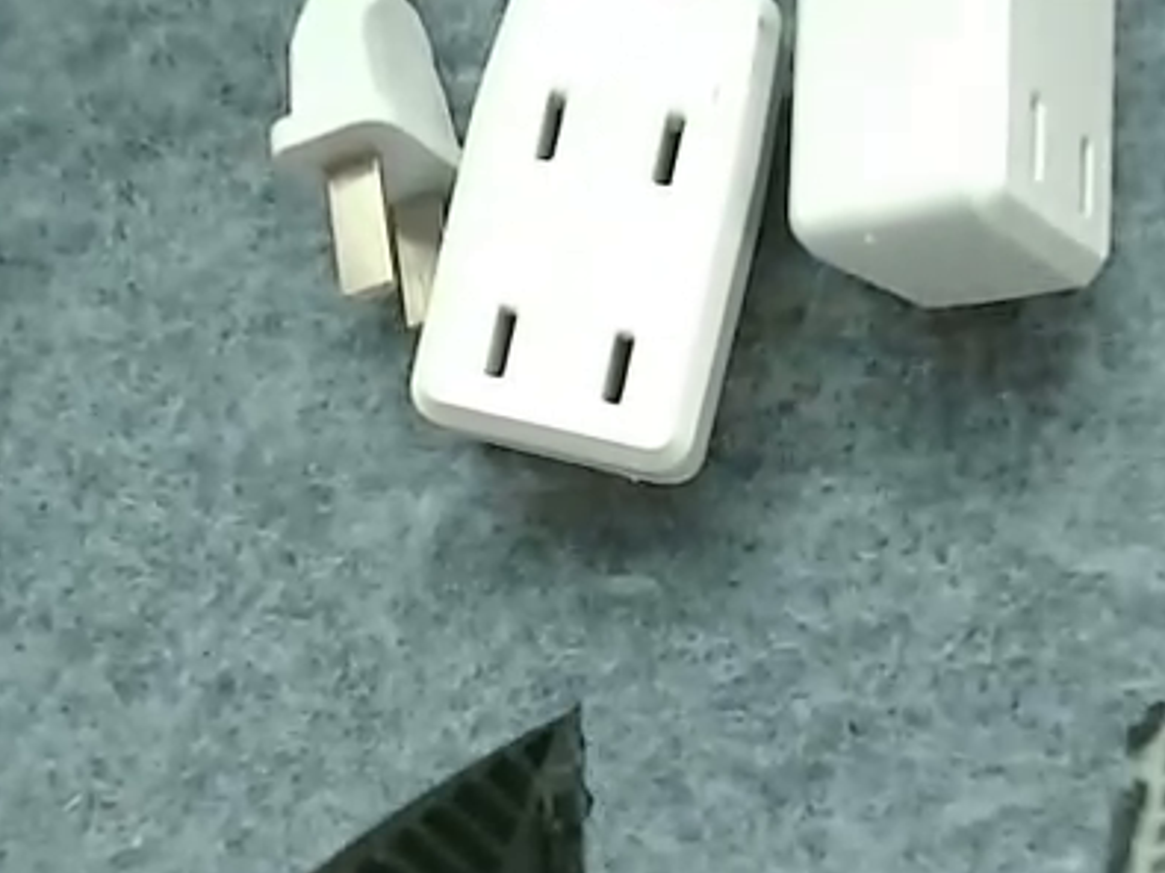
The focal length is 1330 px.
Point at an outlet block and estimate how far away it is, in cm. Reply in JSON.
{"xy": [591, 222], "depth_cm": 13.0}
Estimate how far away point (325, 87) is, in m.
0.134
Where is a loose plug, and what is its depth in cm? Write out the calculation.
Location: (370, 128)
Edges: (290, 76), (442, 93)
Apparent size = √((442 - 290)² + (93 - 76)²) = 153 px
Real size ≈ 1.6 cm
Distance from the camera = focal length · real size / apparent size = 1330 · 1.6 / 153 = 13.9 cm
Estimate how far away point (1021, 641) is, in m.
0.142
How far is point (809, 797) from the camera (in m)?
0.147
